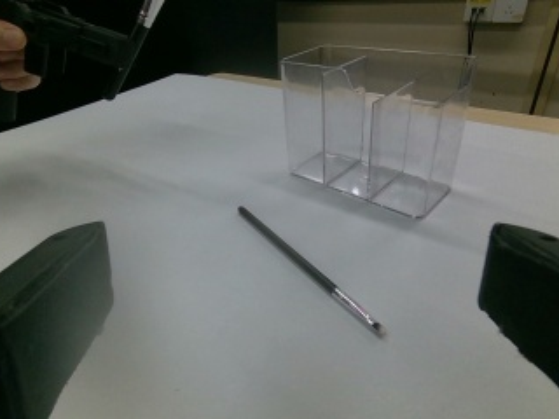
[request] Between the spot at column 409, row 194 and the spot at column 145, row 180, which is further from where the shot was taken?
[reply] The spot at column 145, row 180
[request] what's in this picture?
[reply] a thin dark-handled brush lies on a white table near a clear divided organizer, with gripper fingers at the edges and a hand holding a dark device at the upper left.
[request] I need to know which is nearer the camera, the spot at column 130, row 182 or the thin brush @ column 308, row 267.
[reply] The thin brush @ column 308, row 267
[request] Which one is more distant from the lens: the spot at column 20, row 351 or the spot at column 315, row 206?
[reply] The spot at column 315, row 206
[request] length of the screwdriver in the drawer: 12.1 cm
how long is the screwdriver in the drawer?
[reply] it's 12.1 cm long.
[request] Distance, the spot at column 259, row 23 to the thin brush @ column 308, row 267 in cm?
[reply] 127.7 cm
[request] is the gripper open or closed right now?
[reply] the gripper is open.
